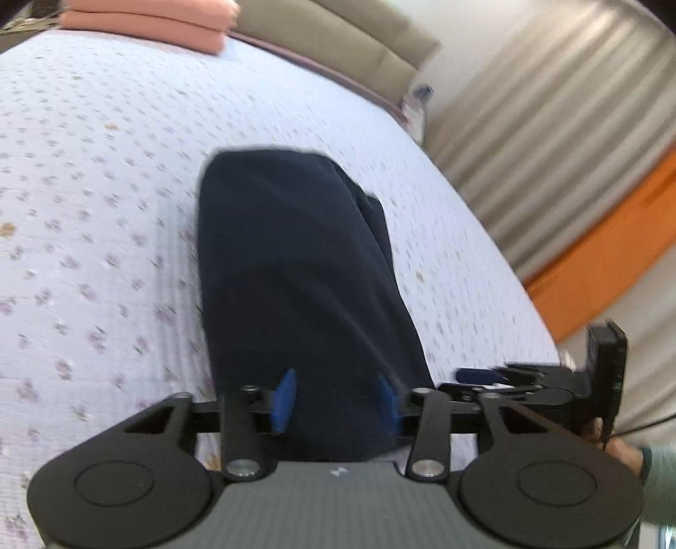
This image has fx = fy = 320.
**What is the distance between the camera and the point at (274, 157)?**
28.0 centimeters

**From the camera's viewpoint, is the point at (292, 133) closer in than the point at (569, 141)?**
yes

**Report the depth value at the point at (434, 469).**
6.1 centimeters

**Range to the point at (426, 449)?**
6.9 centimeters

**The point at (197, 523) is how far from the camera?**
4.3 centimeters

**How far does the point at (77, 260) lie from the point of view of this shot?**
21.8 centimeters

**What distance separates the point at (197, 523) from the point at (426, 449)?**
5.4 centimeters

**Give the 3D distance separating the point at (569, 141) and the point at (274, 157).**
178.7 centimeters

